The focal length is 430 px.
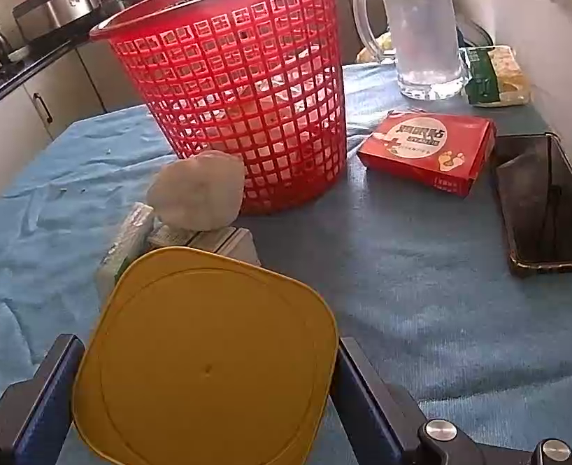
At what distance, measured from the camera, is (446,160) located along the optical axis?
0.318 meters

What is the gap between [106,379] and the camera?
0.321 ft

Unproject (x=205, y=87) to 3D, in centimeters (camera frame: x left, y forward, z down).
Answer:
(5.1, 27.0, -9.6)

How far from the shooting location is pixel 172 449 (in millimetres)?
92

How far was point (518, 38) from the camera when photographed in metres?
0.687

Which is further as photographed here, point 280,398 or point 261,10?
point 261,10

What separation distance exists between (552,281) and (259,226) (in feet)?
0.743

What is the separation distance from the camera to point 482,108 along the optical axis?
410mm

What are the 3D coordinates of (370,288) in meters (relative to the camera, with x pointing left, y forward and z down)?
(-0.055, 0.273, 0.035)

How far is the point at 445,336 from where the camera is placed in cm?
23.2

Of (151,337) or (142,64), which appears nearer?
(151,337)

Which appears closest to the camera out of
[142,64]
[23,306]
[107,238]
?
[142,64]

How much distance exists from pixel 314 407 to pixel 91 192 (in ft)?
1.438

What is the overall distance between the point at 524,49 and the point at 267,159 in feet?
2.175

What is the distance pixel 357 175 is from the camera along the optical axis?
14.59 inches

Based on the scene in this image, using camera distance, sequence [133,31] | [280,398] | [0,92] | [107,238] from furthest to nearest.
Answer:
[0,92]
[107,238]
[133,31]
[280,398]

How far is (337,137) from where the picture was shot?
34.8 centimetres

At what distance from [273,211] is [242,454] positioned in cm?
26.8

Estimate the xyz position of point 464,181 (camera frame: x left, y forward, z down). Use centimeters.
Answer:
(-13.5, 30.2, -3.7)

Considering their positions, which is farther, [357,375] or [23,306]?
[23,306]

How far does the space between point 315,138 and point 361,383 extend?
24.6 cm

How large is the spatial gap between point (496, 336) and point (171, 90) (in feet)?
0.847

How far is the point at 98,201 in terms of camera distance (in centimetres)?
44.1
